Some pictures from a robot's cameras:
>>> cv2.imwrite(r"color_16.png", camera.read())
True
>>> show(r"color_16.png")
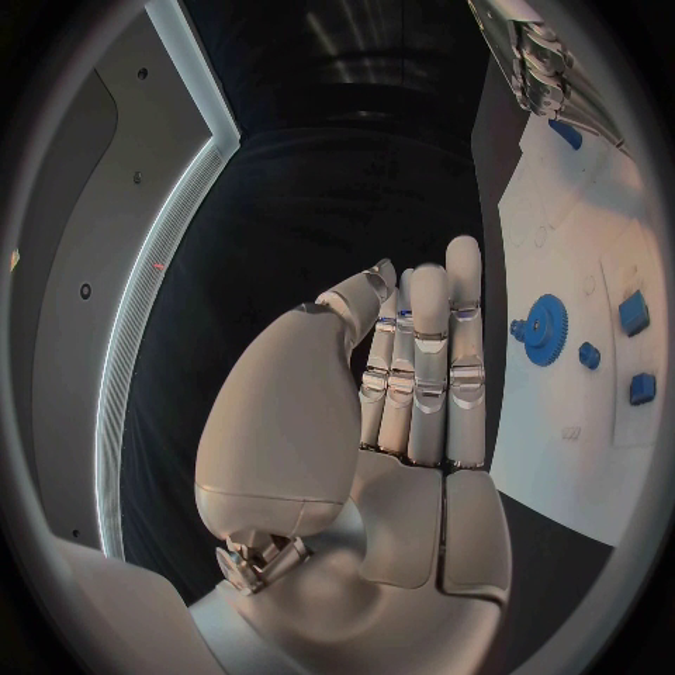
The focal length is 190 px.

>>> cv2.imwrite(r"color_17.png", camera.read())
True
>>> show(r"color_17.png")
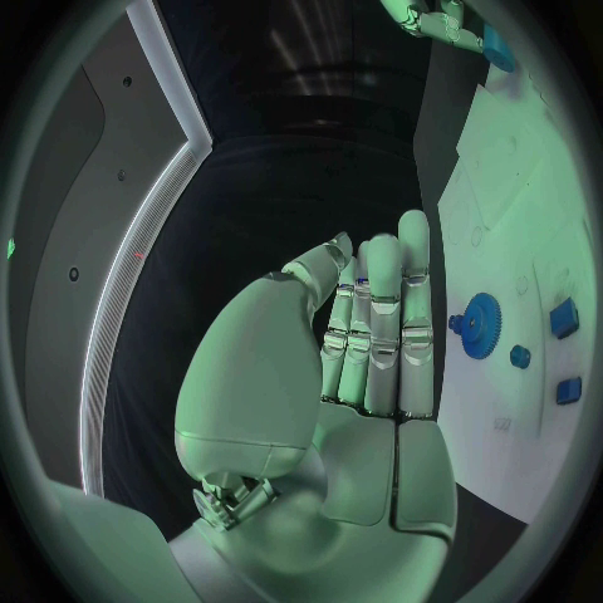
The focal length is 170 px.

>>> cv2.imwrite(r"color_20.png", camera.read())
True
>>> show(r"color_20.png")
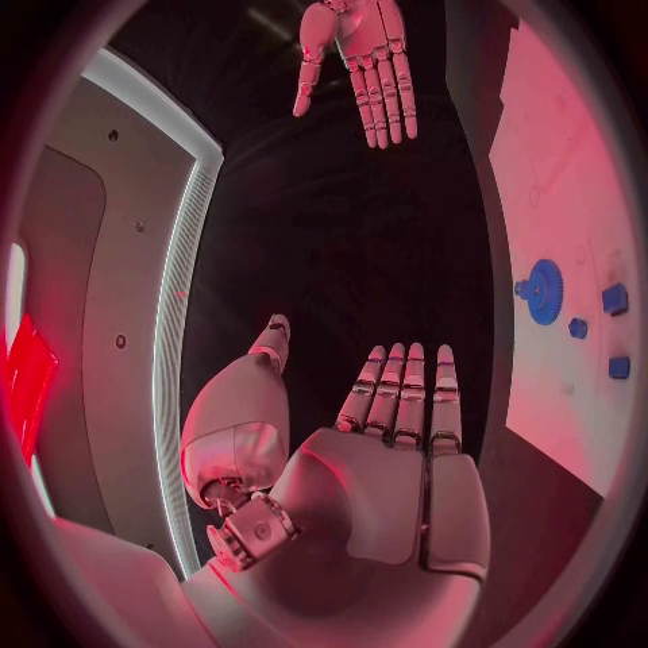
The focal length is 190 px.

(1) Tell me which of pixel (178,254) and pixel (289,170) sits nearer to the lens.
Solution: Pixel (289,170)
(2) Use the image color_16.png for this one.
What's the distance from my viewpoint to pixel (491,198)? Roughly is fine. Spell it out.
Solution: Two hundred eighty millimetres
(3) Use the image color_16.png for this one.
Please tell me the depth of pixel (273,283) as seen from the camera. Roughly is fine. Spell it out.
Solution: Seven hundred forty millimetres
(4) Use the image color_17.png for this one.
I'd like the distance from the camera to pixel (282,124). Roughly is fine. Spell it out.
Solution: One thousand eight millimetres
